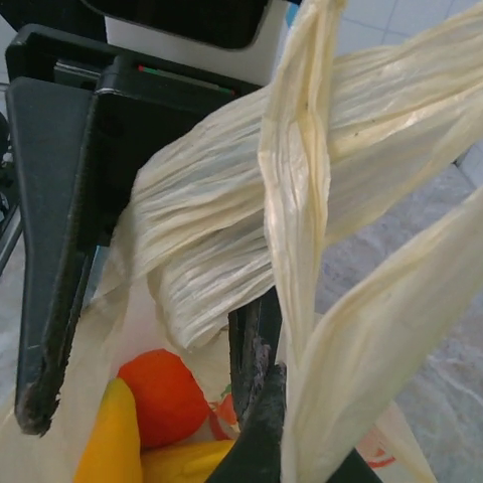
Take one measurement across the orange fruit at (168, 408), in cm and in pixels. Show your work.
Actual span: about 7.8 cm
Opposite edges: (149, 351), (180, 440)
Span in the image = sqrt((180 - 149)^2 + (440 - 351)^2) = 94 px
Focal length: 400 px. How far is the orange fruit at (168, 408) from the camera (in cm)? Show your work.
Distance = focal length * actual span / span in the image = 400 * 7.8 / 94 = 33.2 cm
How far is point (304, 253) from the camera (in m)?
0.084
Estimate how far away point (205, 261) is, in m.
0.100
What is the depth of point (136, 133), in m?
0.106
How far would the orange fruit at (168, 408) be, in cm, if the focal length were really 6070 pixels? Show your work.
Distance = focal length * actual span / span in the image = 6070 * 7.8 / 94 = 503.7 cm
